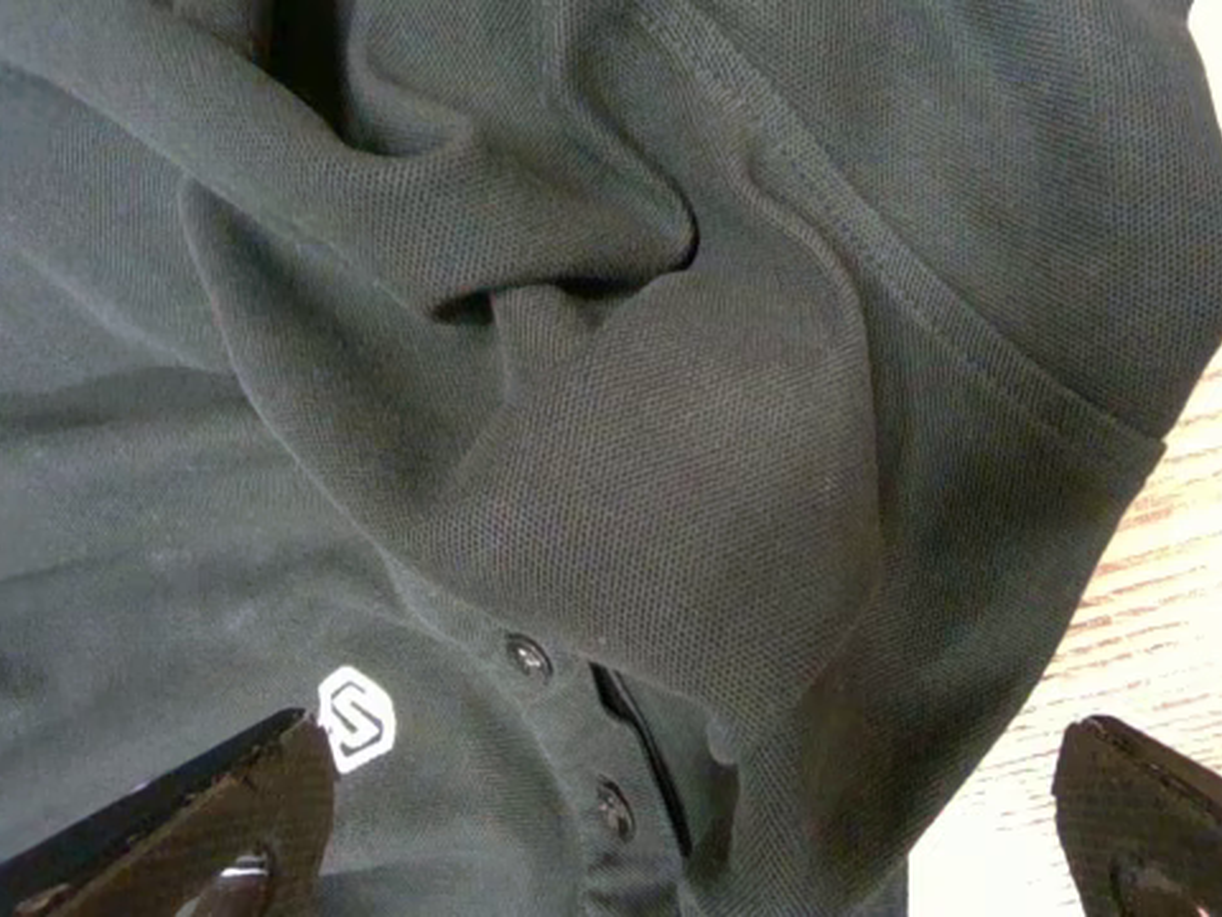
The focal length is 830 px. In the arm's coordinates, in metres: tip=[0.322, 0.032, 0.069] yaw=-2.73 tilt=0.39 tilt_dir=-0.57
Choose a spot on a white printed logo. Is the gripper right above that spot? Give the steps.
White printed logo: at (357, 709)
Where the gripper would land: (756, 631)
Offset right in the picture ≈ -0.098 m
Offset up in the picture ≈ -0.036 m
Picture right, in the arm's axes = (cos(yaw), sin(yaw)) = (cos(-2.73), sin(-2.73)) = (-0.916, -0.400)
Picture up, in the arm's axes = (-sin(yaw), cos(yaw)) = (0.400, -0.916)
Move = offset right · picture right + offset up · picture up = -0.098 · (-0.916, -0.400) + (-0.036) · (0.400, -0.916) = (0.075, 0.072) m
Goal = tip + move = (0.322, 0.032) + (0.075, 0.072) = (0.397, 0.104) m
Length of the move = √(0.075² + 0.072²) = 0.104 m
Lined up (within 0.02 m)? 0.104 ≥ 0.02, so no
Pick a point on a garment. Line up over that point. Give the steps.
Garment: at (594, 398)
Where the gripper would land: (756, 631)
Offset right in the picture ≈ -0.029 m
Offset up in the picture ≈ 0.039 m
Picture right, in the arm's axes = (cos(yaw), sin(yaw)) = (cos(-2.73), sin(-2.73)) = (-0.916, -0.400)
Picture up, in the arm's axes = (-sin(yaw), cos(yaw)) = (0.400, -0.916)
Move = offset right · picture right + offset up · picture up = -0.029 · (-0.916, -0.400) + 0.039 · (0.400, -0.916) = (0.042, -0.024) m
Goal = tip + move = (0.322, 0.032) + (0.042, -0.024) = (0.364, 0.008) m
Length of the move = √(0.042² + (-0.024)²) = 0.048 m
Already lined up (within 0.02 m)? 0.048 ≥ 0.02, so no
